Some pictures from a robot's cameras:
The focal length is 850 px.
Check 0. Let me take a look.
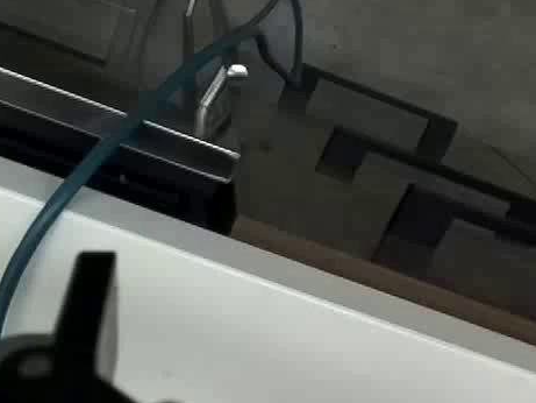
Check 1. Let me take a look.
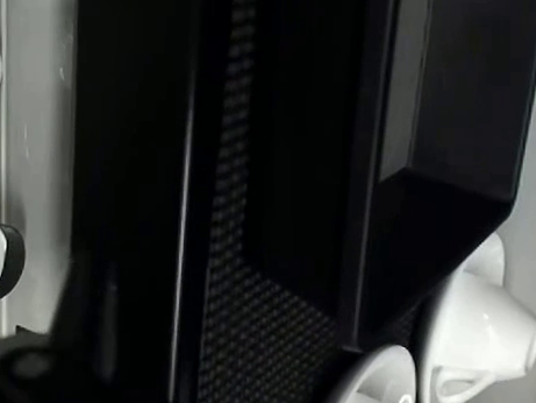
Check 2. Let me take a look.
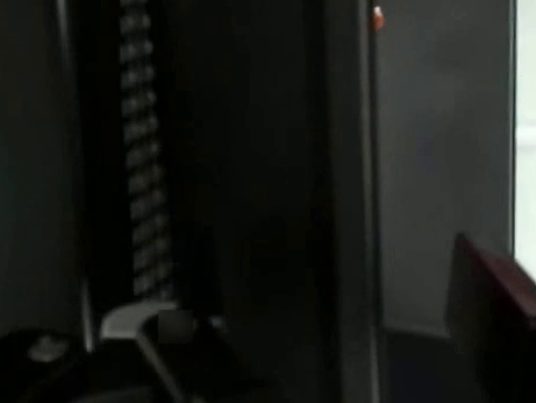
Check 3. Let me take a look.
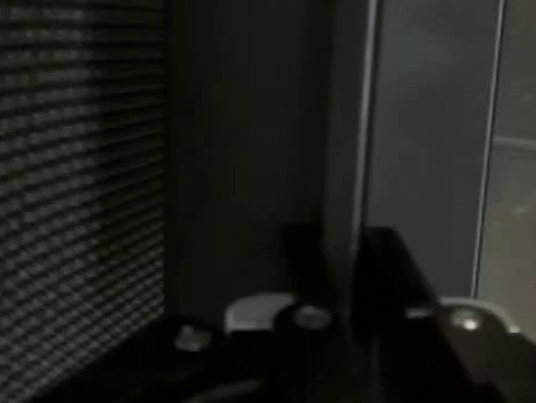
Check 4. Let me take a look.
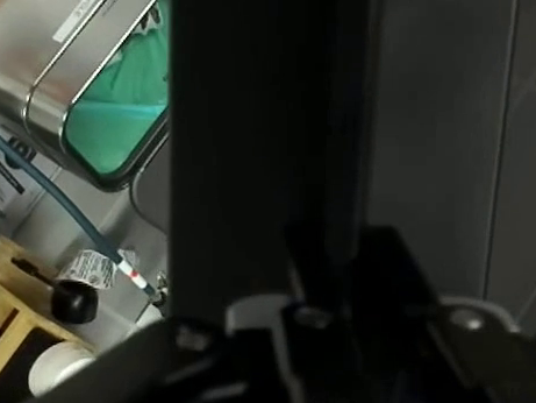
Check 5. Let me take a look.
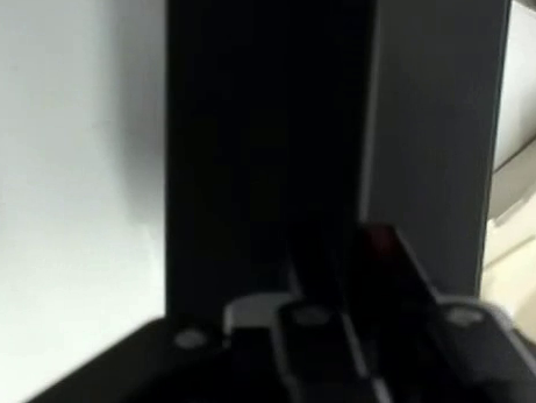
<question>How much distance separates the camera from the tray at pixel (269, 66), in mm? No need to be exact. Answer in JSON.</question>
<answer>{"estimate_mm": 171}</answer>
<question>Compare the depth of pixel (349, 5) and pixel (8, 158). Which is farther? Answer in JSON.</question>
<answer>{"estimate": "pixel (8, 158)"}</answer>
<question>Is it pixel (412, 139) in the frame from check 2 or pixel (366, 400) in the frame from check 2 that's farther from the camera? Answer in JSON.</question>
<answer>{"estimate": "pixel (412, 139) in the frame from check 2"}</answer>
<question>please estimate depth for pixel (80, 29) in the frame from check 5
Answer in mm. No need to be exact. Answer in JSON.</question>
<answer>{"estimate_mm": 260}</answer>
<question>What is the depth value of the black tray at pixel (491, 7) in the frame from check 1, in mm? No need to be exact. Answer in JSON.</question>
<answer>{"estimate_mm": 388}</answer>
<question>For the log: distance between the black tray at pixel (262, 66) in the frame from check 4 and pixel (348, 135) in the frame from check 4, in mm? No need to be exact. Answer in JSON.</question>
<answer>{"estimate_mm": 28}</answer>
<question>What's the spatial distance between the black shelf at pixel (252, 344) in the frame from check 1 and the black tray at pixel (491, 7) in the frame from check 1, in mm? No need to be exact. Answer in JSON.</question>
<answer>{"estimate_mm": 185}</answer>
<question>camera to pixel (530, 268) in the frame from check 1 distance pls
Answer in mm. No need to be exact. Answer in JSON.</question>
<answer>{"estimate_mm": 559}</answer>
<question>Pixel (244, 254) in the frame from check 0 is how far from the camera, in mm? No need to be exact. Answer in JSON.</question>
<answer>{"estimate_mm": 445}</answer>
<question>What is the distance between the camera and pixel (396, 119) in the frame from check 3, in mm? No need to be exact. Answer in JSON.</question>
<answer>{"estimate_mm": 317}</answer>
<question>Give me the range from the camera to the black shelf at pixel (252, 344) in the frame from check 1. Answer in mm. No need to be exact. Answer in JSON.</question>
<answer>{"estimate_mm": 326}</answer>
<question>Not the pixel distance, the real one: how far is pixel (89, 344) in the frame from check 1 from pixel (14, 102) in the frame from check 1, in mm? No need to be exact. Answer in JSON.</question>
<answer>{"estimate_mm": 693}</answer>
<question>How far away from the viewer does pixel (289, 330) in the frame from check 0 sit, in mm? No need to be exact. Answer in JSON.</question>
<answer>{"estimate_mm": 442}</answer>
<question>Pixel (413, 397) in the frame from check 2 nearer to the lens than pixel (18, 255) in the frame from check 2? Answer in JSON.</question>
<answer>{"estimate": false}</answer>
